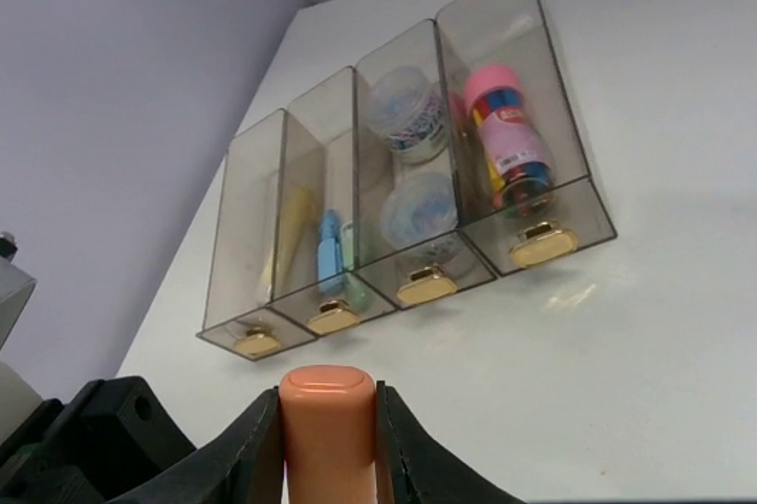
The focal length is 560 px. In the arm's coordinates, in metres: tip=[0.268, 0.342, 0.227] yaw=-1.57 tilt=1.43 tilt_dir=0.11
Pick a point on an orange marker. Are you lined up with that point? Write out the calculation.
Orange marker: at (327, 401)
Going straight down, the gripper lands at: (330, 403)
Gap right in the image ≈ 0.012 m
Gap up in the image ≈ -0.007 m
Image right, in the arm's axes = (cos(yaw), sin(yaw)) = (cos(-1.57), sin(-1.57)) = (0.001, -1.000)
Image up, in the arm's axes = (-sin(yaw), cos(yaw)) = (1.000, 0.001)
Move = gap right * image right + gap up * image up = 0.012 * (0.001, -1.000) + (-0.007) * (1.000, 0.001) = (-0.007, -0.012) m
Target = tip + move = (0.268, 0.342) + (-0.007, -0.012) = (0.261, 0.330) m
Distance to move = sqrt((-0.007)^2 + (-0.012)^2) = 0.014 m
Lined up (within 0.02 m)? 0.014 < 0.02, so yes
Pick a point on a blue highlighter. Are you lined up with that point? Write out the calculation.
Blue highlighter: at (327, 237)
Going straight down, the gripper lands at: (330, 403)
Gap right in the image ≈ -0.159 m
Gap up in the image ≈ 0.255 m
Image right, in the arm's axes = (cos(yaw), sin(yaw)) = (cos(-1.57), sin(-1.57)) = (0.001, -1.000)
Image up, in the arm's axes = (-sin(yaw), cos(yaw)) = (1.000, 0.001)
Move = gap right * image right + gap up * image up = -0.159 * (0.001, -1.000) + 0.255 * (1.000, 0.001) = (0.255, 0.159) m
Target = tip + move = (0.268, 0.342) + (0.255, 0.159) = (0.523, 0.501) m
Distance to move = sqrt(0.255^2 + 0.159^2) = 0.301 m
Lined up (within 0.02 m)? 0.301 >= 0.02, so no
